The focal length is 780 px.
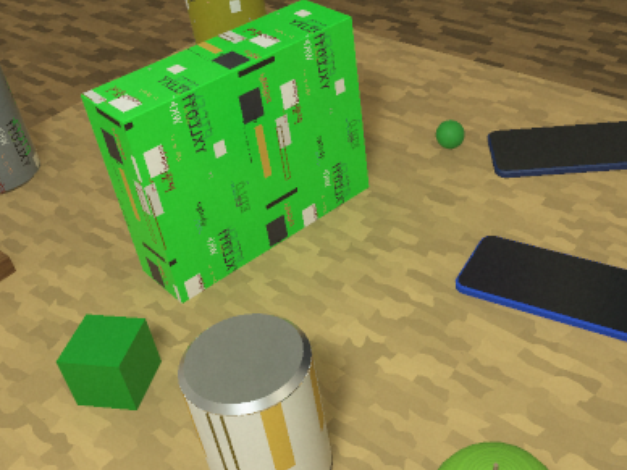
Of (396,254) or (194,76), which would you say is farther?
(396,254)

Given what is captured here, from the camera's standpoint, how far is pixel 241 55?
1.938 feet

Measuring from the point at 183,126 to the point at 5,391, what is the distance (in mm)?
233

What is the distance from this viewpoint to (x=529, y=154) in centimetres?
72.6

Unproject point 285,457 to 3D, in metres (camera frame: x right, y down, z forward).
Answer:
(-0.015, 0.124, 0.437)

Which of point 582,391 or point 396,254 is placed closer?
point 582,391

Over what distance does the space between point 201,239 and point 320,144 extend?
131mm

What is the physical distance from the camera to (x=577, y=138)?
0.74 m

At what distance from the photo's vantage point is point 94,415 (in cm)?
56.0

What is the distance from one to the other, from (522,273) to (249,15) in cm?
37.1

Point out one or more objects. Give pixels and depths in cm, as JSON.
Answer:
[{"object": "can", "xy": [257, 415], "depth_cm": 40.9}, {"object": "phone", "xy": [559, 288], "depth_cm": 58.3}]

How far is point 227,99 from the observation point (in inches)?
22.84

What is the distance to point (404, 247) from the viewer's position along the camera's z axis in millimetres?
656

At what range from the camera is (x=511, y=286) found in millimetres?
591

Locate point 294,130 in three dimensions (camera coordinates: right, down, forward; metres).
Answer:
(-0.014, -0.085, 0.637)

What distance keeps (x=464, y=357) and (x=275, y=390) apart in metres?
0.19

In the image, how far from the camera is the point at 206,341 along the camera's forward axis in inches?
17.55
